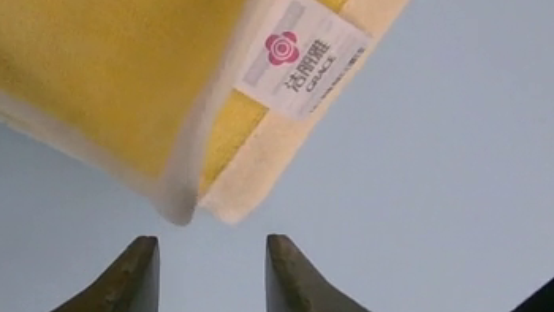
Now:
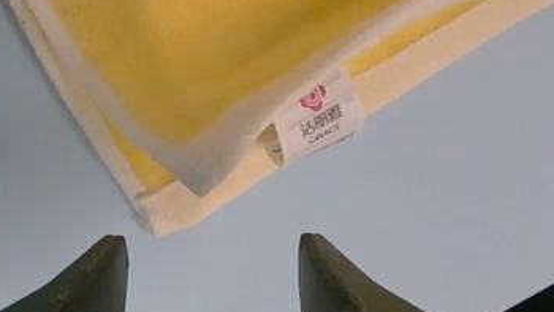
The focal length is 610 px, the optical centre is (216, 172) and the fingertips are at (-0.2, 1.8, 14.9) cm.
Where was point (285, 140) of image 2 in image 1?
[278, 104]
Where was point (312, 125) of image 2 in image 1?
[299, 76]
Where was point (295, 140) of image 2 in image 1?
[288, 99]
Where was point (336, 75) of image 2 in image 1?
[298, 10]
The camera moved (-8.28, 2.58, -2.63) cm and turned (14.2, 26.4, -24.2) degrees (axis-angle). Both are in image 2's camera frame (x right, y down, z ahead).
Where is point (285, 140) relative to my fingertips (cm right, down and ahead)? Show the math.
Match in image 1: (278, 104)
Lens distortion: small
Corrected for the turn = (278, 104) rotated by (-14.2, -26.4, 24.2) degrees = (-15, 225)
Shift in x = -15 - 285 = -300 px
Pixels from centre = -15 - 216 = -231 px
Depth = (focal length * move right - pixels from centre * move ahead) / shift = (610 * (-8.28) - (-231) * (-2.63)) / (-300) = (-5050.8 - 607.53) / (-300) = -5658.33 / (-300) = 18.9 cm
Right of the camera = (x - centre x) * depth / focal length = (285 - 216) * 18.9 / 610 = 2.1 cm
Down from the camera = (y - centre y) * depth / focal length = (140 - 172) * 18.9 / 610 = -1.0 cm
From the fingertips = (right, down, depth) - fingertips = (2.1, -1.0, 18.9) - (-0.2, 1.8, 14.9) = (2.3, -2.8, 4.0) cm
Would the fingertips close on that exact spot? no
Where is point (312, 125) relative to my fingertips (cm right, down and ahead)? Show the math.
Match in image 1: (299, 76)
Lens distortion: small
Corrected for the turn = (299, 76) rotated by (-14.2, -26.4, 24.2) degrees = (19, 208)
Shift in x = 19 - 312 = -293 px
Pixels from centre = 19 - 216 = -197 px
Depth = (focal length * move right - pixels from centre * move ahead) / shift = (610 * (-8.28) - (-197) * (-2.63)) / (-293) = (-5050.8 - 518.11) / (-293) = -5568.91 / (-293) = 19.0 cm
Right of the camera = (x - centre x) * depth / focal length = (312 - 216) * 19.0 / 610 = 3.0 cm
Down from the camera = (y - centre y) * depth / focal length = (125 - 172) * 19.0 / 610 = -1.5 cm
From the fingertips = (right, down, depth) - fingertips = (3.0, -1.5, 19.0) - (-0.2, 1.8, 14.9) = (3.2, -3.3, 4.1) cm
Would the fingertips close on that exact spot? no
